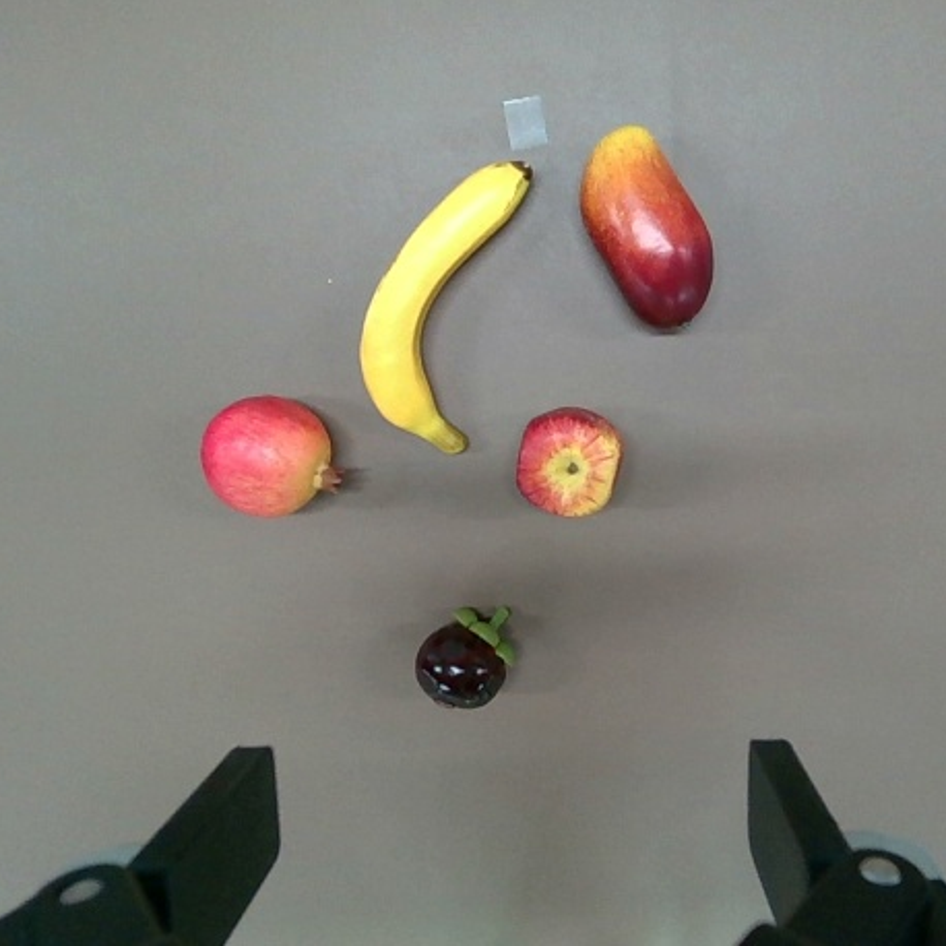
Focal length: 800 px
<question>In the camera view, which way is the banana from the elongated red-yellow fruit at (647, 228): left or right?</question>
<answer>left</answer>
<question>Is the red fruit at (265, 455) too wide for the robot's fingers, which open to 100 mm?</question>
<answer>no</answer>
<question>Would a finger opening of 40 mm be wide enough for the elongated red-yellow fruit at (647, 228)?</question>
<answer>no</answer>
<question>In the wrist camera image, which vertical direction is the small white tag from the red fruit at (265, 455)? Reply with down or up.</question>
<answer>up</answer>
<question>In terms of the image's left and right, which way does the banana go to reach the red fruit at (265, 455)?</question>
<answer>left</answer>
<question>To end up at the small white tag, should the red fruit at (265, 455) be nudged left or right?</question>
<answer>right</answer>
